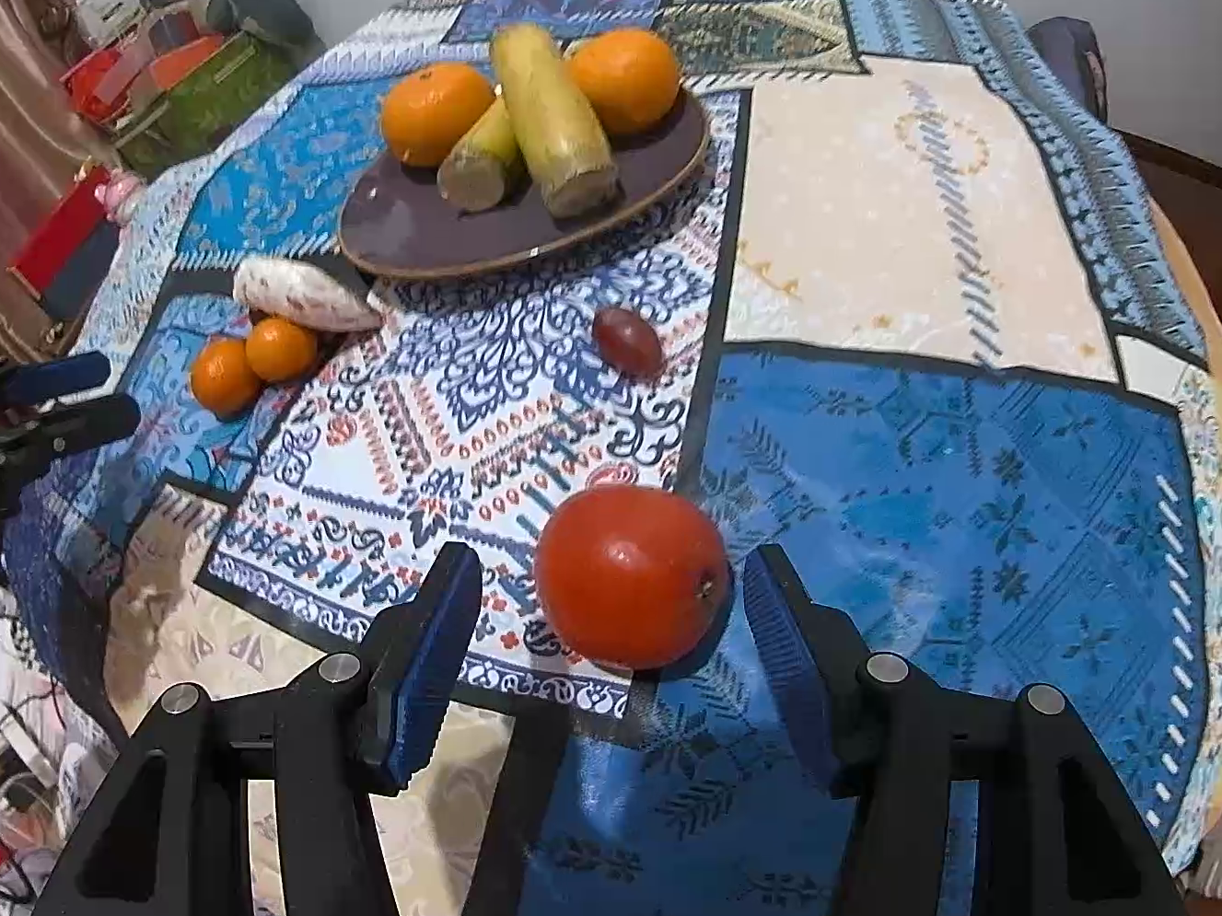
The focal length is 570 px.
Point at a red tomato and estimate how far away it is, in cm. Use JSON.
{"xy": [627, 564], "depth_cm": 12.6}
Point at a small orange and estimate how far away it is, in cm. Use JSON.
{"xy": [438, 103], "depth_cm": 25.6}
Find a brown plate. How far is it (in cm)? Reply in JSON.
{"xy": [397, 227], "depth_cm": 26.9}
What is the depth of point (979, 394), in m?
0.17
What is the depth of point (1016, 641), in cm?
12.7
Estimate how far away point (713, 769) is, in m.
0.13
